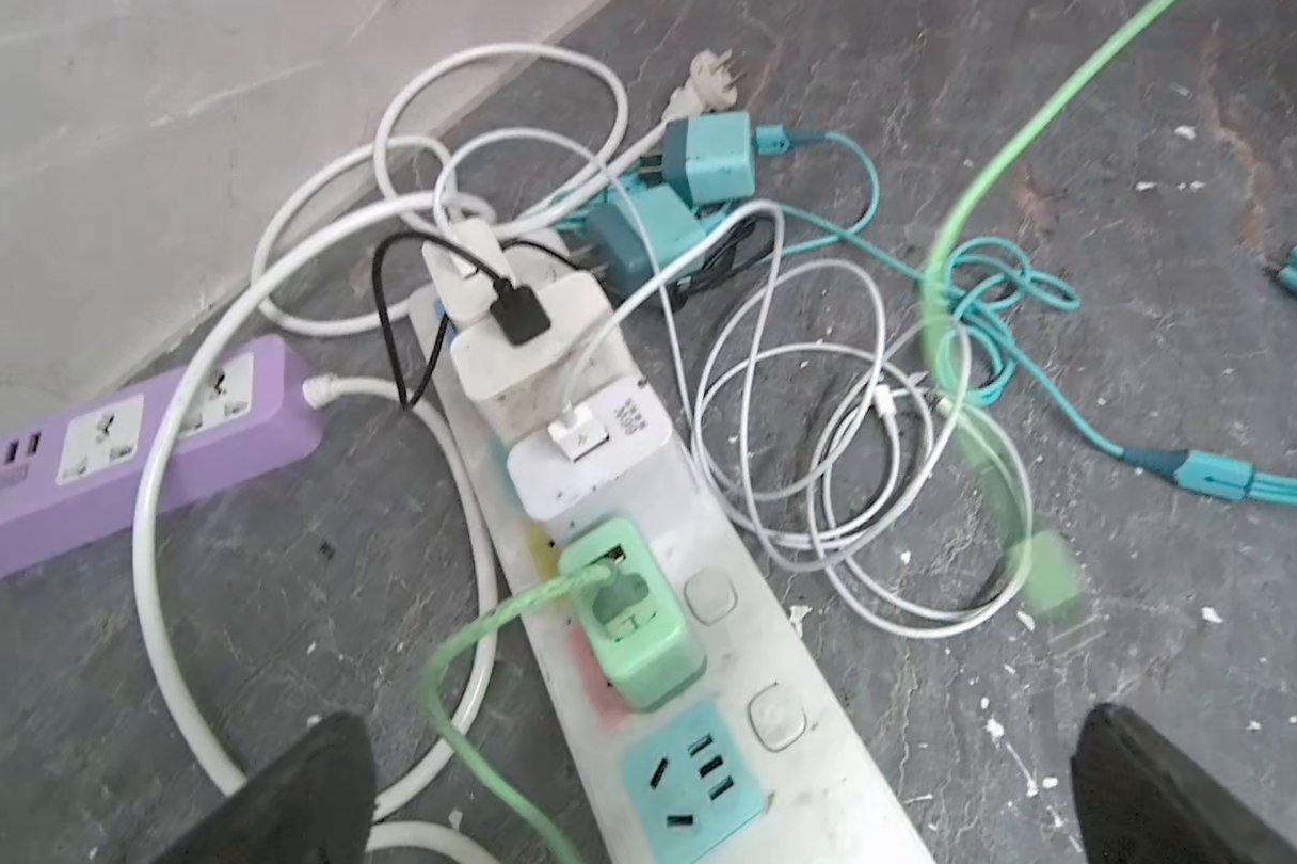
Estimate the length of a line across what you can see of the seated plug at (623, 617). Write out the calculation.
Real span ≈ 2.6 cm
Endpoints: (587, 637), (672, 592)
Apparent span = sqrt((672 - 587)^2 + (637 - 592)^2) = 96 px
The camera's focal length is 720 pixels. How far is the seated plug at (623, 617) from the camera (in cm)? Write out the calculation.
Distance from the camera = focal length * real span / apparent span = 720 * 2.6 / 96 = 19.5 cm
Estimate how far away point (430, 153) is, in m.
0.448
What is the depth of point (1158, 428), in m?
0.287
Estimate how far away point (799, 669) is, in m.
0.228
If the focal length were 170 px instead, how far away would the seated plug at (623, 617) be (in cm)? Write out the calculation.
Distance from the camera = focal length * real span / apparent span = 170 * 2.6 / 96 = 4.6 cm
